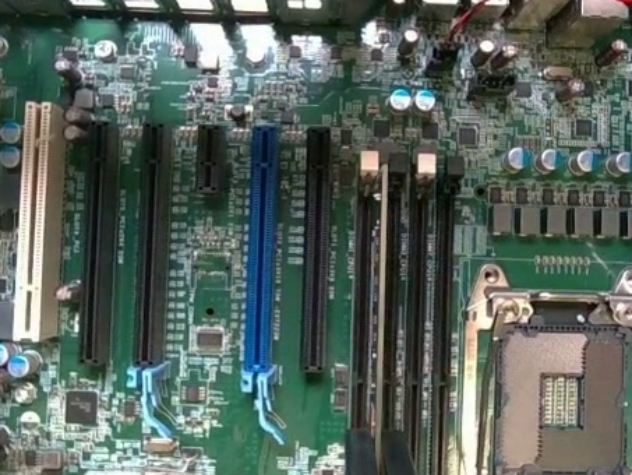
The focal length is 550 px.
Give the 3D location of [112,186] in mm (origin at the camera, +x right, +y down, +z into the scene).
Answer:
(-77, -19, 211)

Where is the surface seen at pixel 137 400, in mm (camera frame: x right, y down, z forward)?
(-68, 62, 210)

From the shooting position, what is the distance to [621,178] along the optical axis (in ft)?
0.69

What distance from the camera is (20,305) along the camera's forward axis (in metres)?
0.20

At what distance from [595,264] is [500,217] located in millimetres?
43

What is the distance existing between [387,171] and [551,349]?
94 millimetres

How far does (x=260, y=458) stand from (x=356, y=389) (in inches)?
1.79

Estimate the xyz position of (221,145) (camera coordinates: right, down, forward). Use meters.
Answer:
(-0.036, -0.035, 0.210)

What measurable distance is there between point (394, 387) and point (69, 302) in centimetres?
12.8

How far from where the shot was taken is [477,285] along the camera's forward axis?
21.0 cm

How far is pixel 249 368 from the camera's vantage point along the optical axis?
20.1 cm

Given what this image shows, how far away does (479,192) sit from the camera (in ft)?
0.69

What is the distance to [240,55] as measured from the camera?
0.21 metres

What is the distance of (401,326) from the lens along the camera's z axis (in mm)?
209

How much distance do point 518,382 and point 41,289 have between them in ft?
0.59

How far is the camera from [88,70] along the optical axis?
215mm

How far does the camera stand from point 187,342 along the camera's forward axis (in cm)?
21.1

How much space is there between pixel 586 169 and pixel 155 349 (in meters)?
0.18
